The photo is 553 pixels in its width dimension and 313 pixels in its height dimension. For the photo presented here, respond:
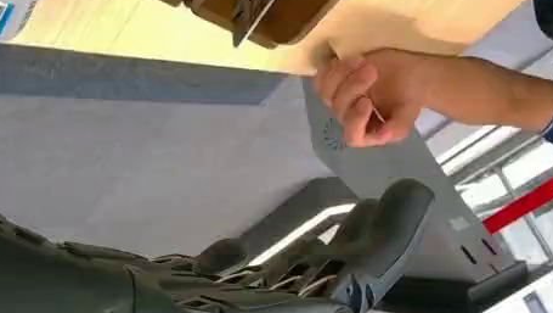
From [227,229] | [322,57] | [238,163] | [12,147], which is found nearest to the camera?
[322,57]

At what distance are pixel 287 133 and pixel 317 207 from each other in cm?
96.4

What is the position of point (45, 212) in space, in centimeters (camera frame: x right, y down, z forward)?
(-101.1, 24.4, 235.4)

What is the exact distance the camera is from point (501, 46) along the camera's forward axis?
2536mm

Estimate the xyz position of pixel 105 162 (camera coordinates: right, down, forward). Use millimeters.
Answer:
(-688, 23, 2152)

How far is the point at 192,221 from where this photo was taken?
3238 mm

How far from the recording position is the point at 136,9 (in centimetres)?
31.8

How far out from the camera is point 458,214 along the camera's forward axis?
1.22m

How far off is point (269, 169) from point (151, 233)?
31.86 inches

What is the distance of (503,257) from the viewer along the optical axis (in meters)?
1.19

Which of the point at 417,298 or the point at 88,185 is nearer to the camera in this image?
the point at 417,298

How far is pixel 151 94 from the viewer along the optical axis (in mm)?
1833

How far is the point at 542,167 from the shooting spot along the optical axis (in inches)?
164.01

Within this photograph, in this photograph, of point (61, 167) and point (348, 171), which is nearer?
point (348, 171)

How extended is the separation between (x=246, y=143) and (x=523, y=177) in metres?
2.79

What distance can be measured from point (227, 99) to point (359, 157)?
905 millimetres

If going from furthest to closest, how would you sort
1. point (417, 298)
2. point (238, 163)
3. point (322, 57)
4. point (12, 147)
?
point (238, 163) → point (12, 147) → point (417, 298) → point (322, 57)

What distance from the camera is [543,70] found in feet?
10.00

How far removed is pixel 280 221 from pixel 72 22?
11.092 ft

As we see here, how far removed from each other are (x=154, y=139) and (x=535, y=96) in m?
1.75

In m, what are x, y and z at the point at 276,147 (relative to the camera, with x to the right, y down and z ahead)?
(0.003, -0.046, 2.744)

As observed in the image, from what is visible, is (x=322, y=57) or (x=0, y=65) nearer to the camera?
(x=322, y=57)

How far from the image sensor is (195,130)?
221.1 centimetres
